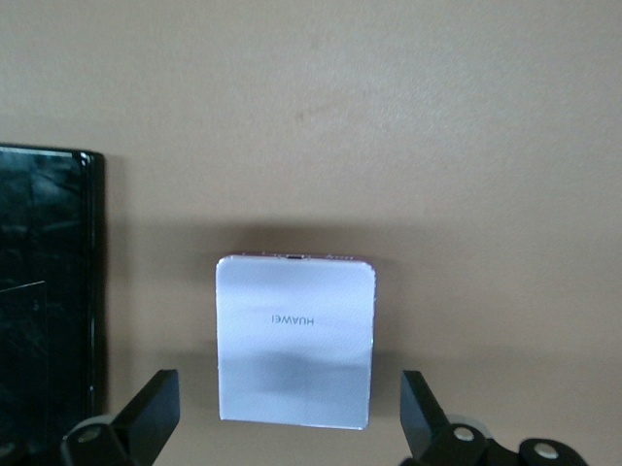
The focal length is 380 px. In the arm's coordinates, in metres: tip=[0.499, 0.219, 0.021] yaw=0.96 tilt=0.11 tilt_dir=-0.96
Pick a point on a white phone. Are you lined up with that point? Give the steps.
White phone: pixel (293, 340)
Where the gripper would land: (293, 363)
Offset right in the image ≈ 0.001 m
Offset up in the image ≈ 0.011 m
Image right, in the arm's axes = (cos(yaw), sin(yaw)) = (cos(0.96), sin(0.96)) = (0.574, 0.819)
Image up, in the arm's axes = (-sin(yaw), cos(yaw)) = (-0.819, 0.574)
Move = offset right × image right + offset up × image up = 0.001 × (0.574, 0.819) + 0.011 × (-0.819, 0.574) = (-0.008, 0.007) m
New position = tip + move = (0.499, 0.219) + (-0.008, 0.007) = (0.491, 0.226) m
Distance to move = √((-0.008)² + 0.007²) = 0.011 m
Lined up (within 0.02 m)? 0.011 < 0.02, so yes
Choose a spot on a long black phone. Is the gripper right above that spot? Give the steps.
Long black phone: pixel (44, 291)
Where the gripper would land: (293, 363)
Offset right in the image ≈ -0.119 m
Offset up in the image ≈ 0.035 m
Image right, in the arm's axes = (cos(yaw), sin(yaw)) = (cos(0.96), sin(0.96)) = (0.574, 0.819)
Image up, in the arm's axes = (-sin(yaw), cos(yaw)) = (-0.819, 0.574)
Move = offset right × image right + offset up × image up = -0.119 × (0.574, 0.819) + 0.035 × (-0.819, 0.574) = (-0.097, -0.077) m
New position = tip + move = (0.499, 0.219) + (-0.097, -0.077) = (0.402, 0.142) m
Distance to move = √((-0.097)² + (-0.077)²) = 0.124 m
Lined up (within 0.02 m)? 0.124 ≥ 0.02, so no
